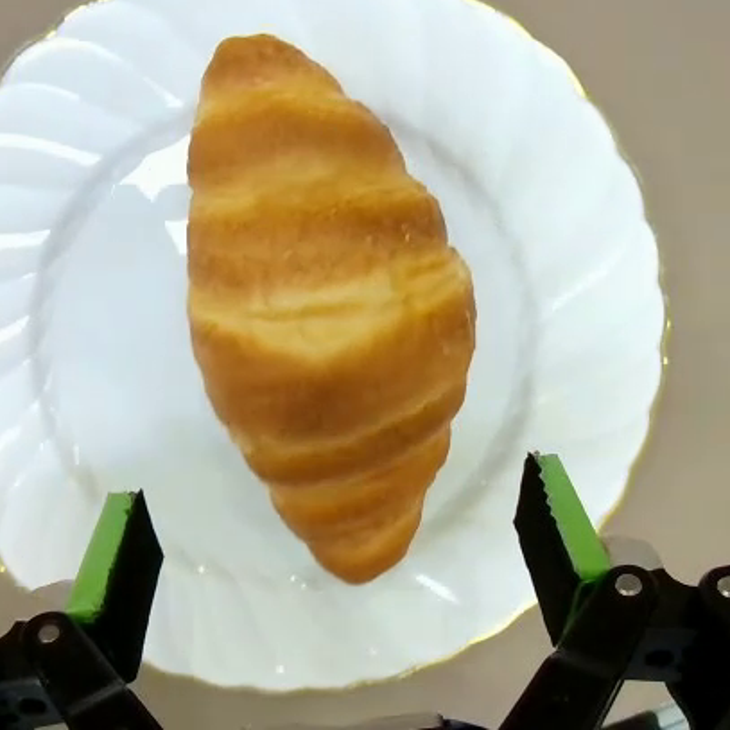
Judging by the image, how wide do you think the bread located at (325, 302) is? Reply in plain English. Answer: The bread located at (325, 302) has a width of 2.7 in.
